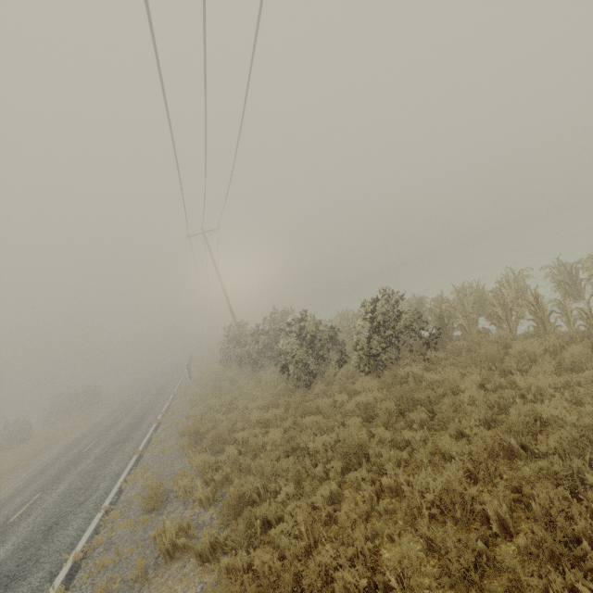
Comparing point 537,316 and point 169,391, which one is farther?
point 169,391

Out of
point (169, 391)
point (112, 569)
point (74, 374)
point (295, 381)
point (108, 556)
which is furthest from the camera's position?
point (74, 374)

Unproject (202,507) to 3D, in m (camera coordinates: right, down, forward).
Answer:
(-2.13, 4.77, 6.71)

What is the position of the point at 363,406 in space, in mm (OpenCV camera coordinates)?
(1841, 3009, 8125)

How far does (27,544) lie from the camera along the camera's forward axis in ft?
25.3

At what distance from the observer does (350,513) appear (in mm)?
4738

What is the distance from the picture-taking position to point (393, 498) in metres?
5.06

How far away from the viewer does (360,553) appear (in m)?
4.17

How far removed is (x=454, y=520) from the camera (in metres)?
4.13

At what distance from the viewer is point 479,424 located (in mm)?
5711

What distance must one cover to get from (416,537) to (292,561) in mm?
1737

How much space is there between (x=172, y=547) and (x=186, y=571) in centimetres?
65

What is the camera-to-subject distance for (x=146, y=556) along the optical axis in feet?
19.0

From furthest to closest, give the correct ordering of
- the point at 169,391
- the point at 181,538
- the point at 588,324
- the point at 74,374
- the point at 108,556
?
the point at 74,374
the point at 169,391
the point at 588,324
the point at 108,556
the point at 181,538

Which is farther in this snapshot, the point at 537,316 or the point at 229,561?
the point at 537,316

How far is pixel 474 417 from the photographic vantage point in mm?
5727

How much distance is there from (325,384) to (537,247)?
88.3ft

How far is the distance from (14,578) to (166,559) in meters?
4.16

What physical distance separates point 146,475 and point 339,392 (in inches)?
261

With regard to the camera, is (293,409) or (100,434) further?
(100,434)
